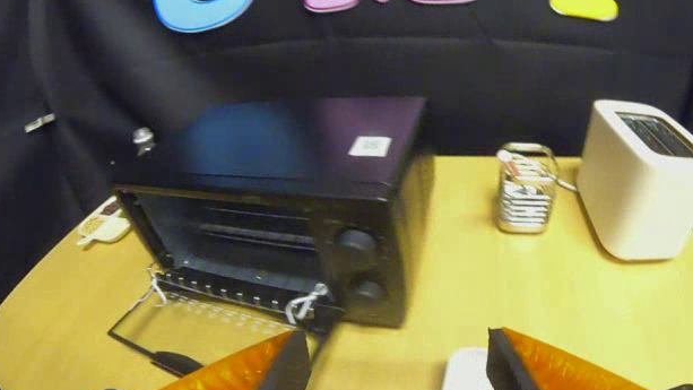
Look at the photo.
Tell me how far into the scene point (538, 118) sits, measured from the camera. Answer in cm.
71.9 cm.
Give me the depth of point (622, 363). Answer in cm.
23.9 cm.
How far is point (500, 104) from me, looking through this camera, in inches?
28.5 in.
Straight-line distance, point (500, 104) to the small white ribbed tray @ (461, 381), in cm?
66.4 cm.
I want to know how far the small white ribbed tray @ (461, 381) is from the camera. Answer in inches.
9.6 in.
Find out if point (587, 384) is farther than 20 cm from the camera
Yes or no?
No.
